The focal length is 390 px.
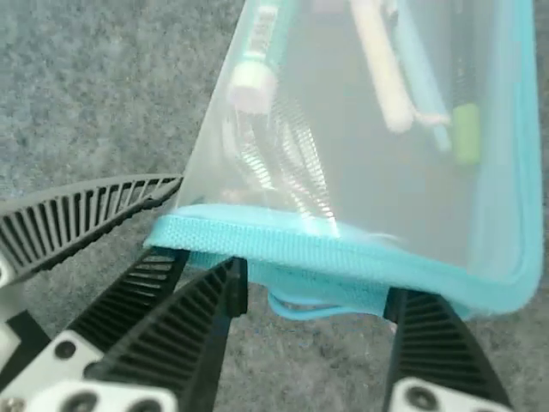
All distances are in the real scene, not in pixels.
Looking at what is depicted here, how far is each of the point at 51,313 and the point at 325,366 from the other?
0.598ft

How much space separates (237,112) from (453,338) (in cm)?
13.1

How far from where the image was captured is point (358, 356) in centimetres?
26.1

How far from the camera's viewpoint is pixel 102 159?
244mm

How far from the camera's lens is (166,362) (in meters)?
0.07

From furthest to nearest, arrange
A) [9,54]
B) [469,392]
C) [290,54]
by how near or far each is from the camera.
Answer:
[9,54] → [290,54] → [469,392]

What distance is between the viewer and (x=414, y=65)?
192mm

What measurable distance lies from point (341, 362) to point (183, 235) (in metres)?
0.20

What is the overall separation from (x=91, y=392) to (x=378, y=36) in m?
0.19

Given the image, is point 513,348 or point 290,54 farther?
point 513,348

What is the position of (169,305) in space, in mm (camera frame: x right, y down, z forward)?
(-25, 22, 87)

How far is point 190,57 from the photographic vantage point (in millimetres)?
243

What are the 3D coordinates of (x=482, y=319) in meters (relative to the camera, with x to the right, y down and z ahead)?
(0.134, 0.076, 0.261)

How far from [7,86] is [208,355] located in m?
0.24

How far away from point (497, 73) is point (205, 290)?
18.1 centimetres

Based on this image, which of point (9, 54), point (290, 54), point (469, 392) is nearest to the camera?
point (469, 392)

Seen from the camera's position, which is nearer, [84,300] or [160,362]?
[160,362]

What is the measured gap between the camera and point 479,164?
187mm

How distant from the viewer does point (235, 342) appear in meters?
0.26

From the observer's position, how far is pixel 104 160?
244 mm

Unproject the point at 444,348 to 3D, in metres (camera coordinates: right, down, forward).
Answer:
(0.033, 0.029, 0.078)

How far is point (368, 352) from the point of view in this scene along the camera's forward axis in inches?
10.27

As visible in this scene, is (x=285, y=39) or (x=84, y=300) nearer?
(x=285, y=39)
